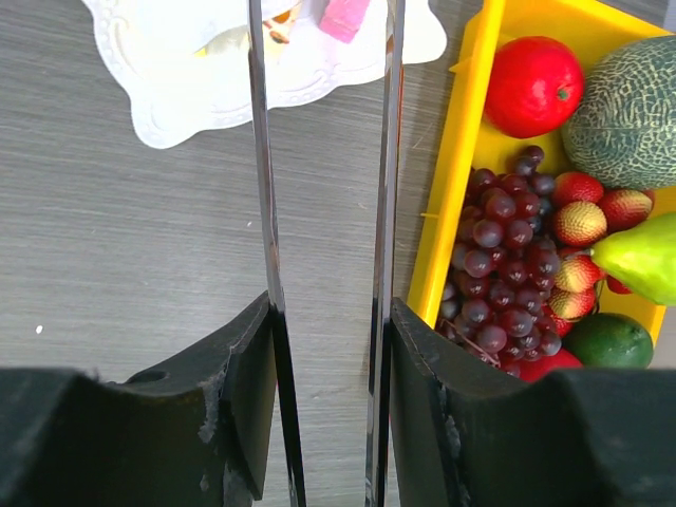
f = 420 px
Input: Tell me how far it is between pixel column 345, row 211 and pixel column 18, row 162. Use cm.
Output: About 24.1 cm.
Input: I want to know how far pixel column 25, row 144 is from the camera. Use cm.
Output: About 28.5 cm.
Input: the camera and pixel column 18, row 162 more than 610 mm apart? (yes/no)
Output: No.
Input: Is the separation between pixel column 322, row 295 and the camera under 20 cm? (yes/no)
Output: No.
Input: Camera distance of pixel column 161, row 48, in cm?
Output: About 29.2 cm.
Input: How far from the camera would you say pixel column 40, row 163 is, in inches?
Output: About 11.4 in.
